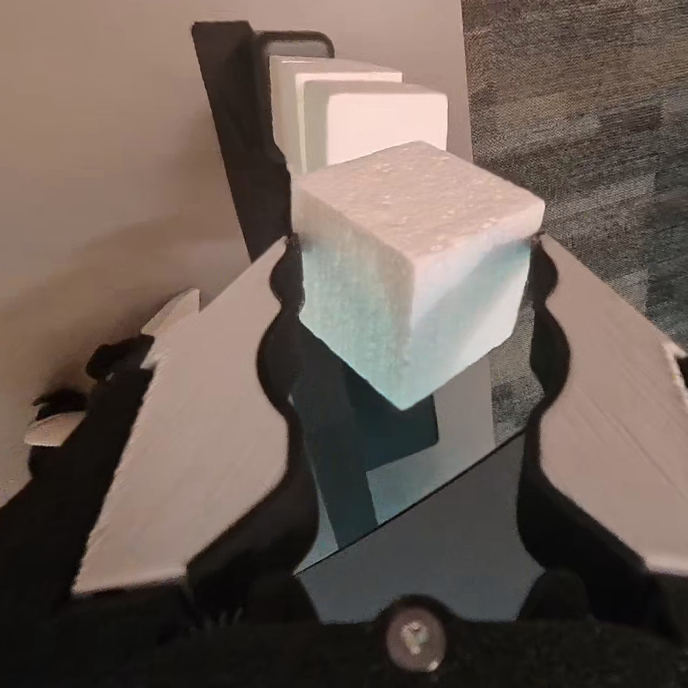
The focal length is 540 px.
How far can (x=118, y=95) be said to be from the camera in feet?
1.167

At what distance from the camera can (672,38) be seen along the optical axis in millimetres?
1194

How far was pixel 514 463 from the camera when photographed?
14.27 inches

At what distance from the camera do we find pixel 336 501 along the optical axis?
0.581 metres

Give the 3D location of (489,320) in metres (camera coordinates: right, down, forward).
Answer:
(0.042, -0.007, 0.145)

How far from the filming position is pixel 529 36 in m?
1.125

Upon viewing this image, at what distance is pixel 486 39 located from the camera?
1.112 metres

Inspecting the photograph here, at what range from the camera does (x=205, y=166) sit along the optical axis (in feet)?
1.272

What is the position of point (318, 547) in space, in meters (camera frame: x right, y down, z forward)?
(-0.017, 0.212, 0.605)

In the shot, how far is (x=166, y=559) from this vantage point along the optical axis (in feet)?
0.225

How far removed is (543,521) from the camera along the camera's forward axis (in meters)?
0.072
